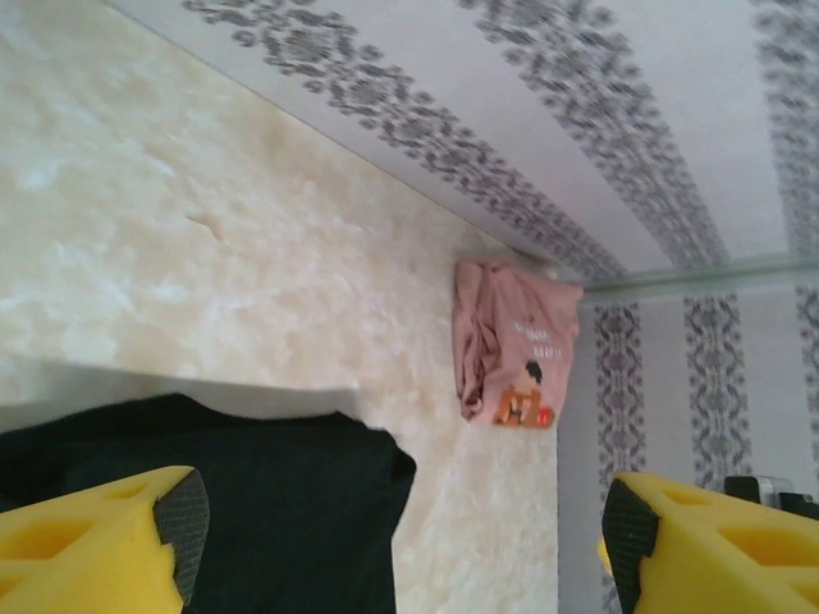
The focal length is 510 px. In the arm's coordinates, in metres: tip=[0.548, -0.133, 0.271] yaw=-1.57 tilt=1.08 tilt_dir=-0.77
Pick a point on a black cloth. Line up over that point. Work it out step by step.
Black cloth: pixel (309, 493)
Going straight down, the gripper lands at: (6, 449)
Offset right in the picture ≈ 0.180 m
Offset up in the picture ≈ -0.034 m
Picture right, in the arm's axes = (cos(yaw), sin(yaw)) = (cos(-1.57), sin(-1.57)) = (0.001, -1.000)
Picture up, in the arm's axes = (-sin(yaw), cos(yaw)) = (1.000, 0.001)
Move = offset right * picture right + offset up * picture up = 0.180 * (0.001, -1.000) + (-0.034) * (1.000, 0.001) = (-0.034, -0.180) m
New position = tip + move = (0.548, -0.133) + (-0.034, -0.180) = (0.514, -0.313) m
Distance to move = sqrt((-0.034)^2 + (-0.180)^2) = 0.183 m
Already lined up (within 0.02 m)? 0.183 >= 0.02, so no
